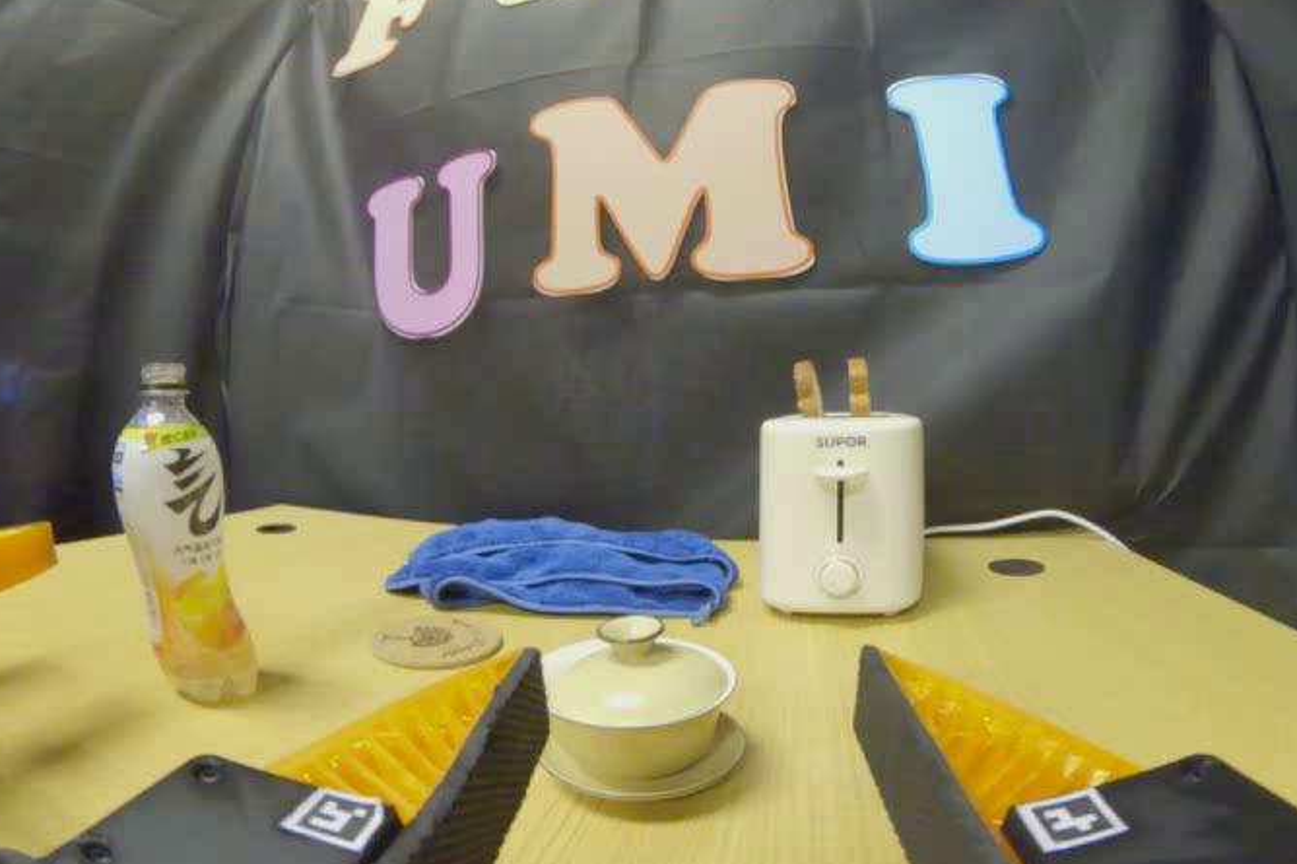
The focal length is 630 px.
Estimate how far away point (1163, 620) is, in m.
0.358
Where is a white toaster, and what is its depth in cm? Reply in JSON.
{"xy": [839, 461], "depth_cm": 45.3}
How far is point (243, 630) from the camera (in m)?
0.262
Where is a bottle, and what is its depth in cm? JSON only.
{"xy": [210, 651], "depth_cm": 23.1}
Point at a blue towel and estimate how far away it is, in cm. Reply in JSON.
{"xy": [536, 564], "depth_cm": 51.5}
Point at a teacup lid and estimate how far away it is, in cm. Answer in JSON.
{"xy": [641, 680], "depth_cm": 22.4}
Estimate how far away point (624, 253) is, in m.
0.801
